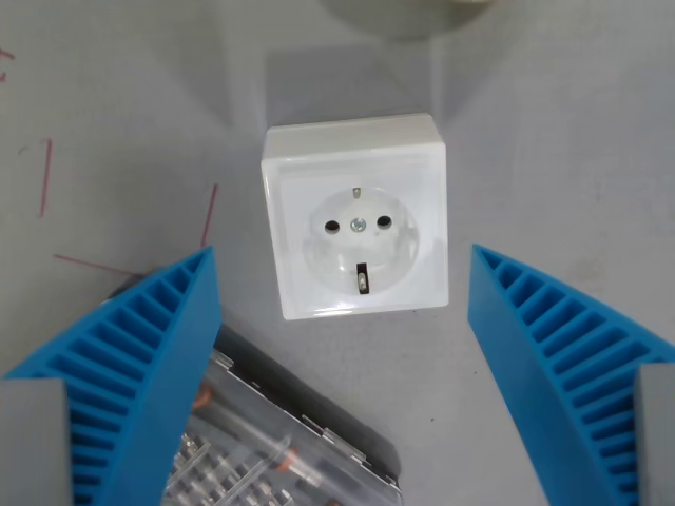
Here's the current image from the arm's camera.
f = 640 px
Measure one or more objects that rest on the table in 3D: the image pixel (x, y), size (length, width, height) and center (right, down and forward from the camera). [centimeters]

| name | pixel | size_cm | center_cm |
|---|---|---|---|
| white power socket | [358, 209] | [6.1, 6.0, 4.9] | [0.7, -1.6, 23.9] |

